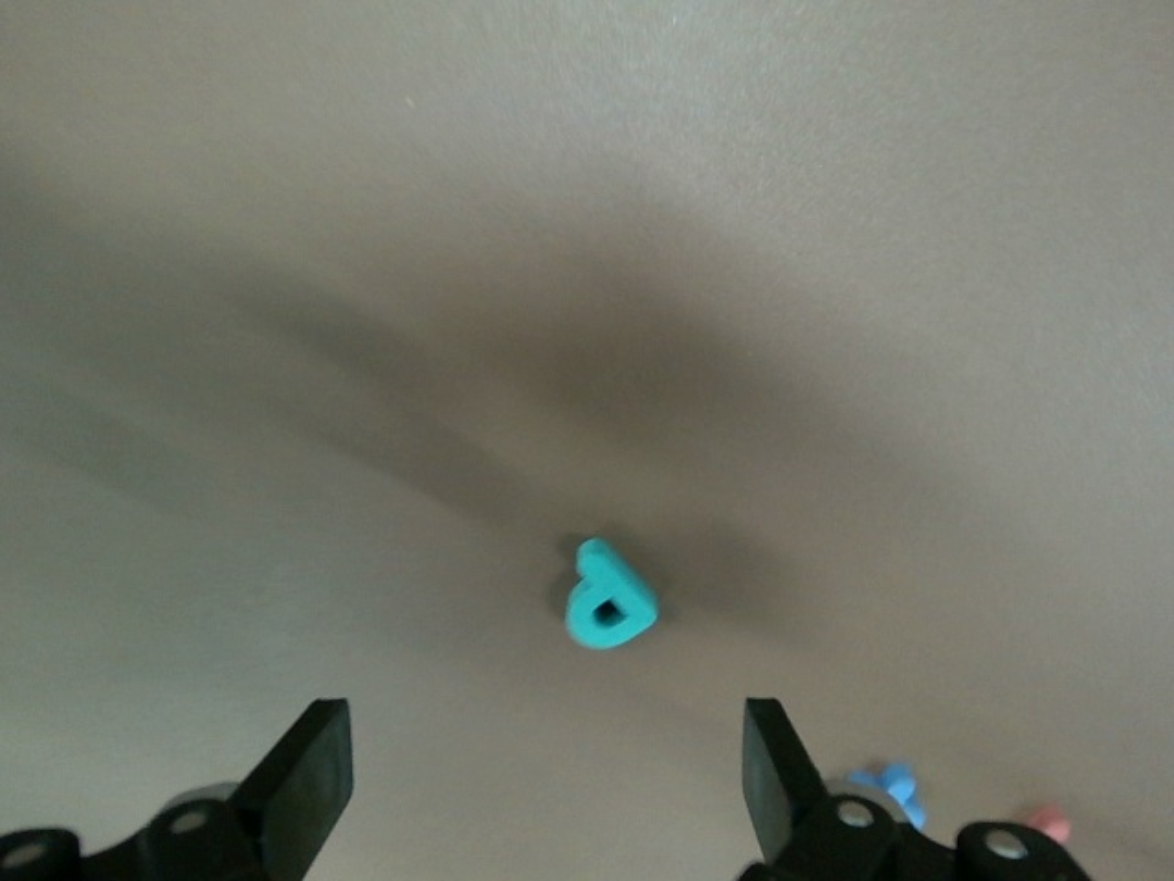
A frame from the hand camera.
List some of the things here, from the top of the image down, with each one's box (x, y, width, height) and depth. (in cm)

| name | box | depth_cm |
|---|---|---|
| blue plastic toy | [565, 538, 94, 112] | 21.9 |
| blue plastic toy | [847, 764, 79, 66] | 24.3 |

